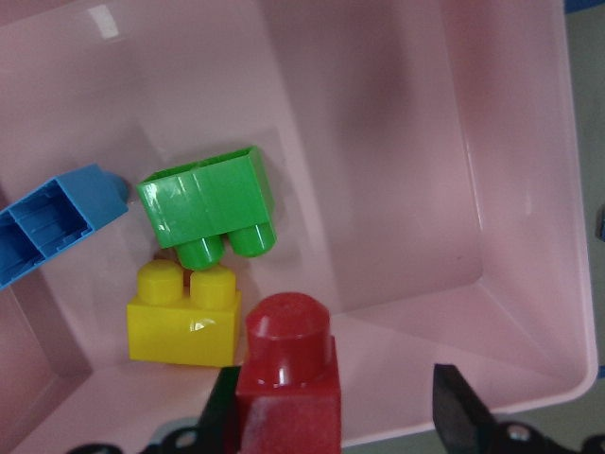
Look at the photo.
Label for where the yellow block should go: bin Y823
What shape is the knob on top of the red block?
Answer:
It is a short, rounded cylinder.
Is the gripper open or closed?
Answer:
The gripper is open.
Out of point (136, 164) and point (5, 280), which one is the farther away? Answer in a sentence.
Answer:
It's point (136, 164).
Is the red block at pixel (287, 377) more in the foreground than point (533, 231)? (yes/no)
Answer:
yes
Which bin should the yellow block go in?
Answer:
The yellow block should go in bin Y823.
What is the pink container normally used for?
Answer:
Holding or storing things
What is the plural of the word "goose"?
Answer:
The plural of "goose" is "geese".
